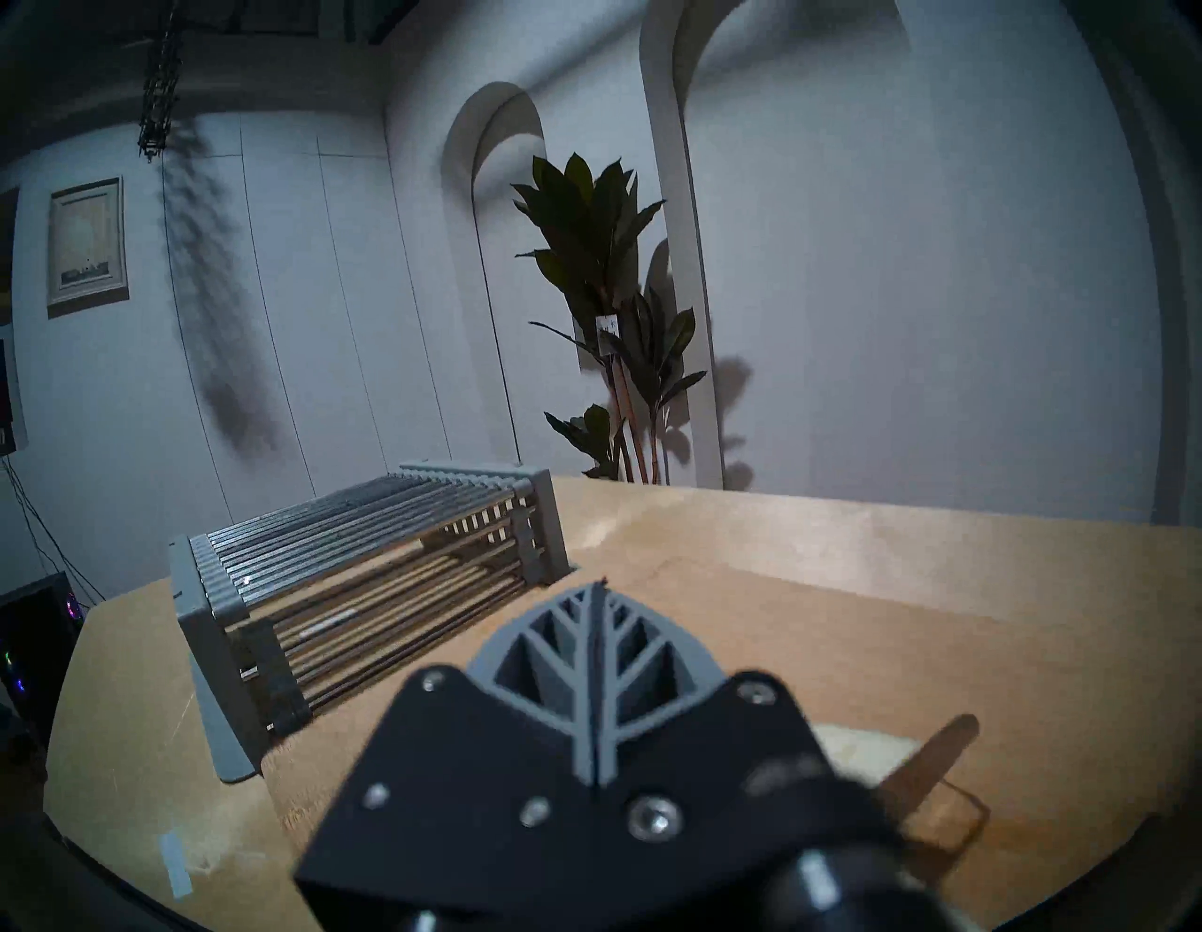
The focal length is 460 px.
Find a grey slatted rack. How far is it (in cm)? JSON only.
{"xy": [352, 580], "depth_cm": 23.4}
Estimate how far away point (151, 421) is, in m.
1.676
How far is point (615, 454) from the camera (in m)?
1.606
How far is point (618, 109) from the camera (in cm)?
139.8
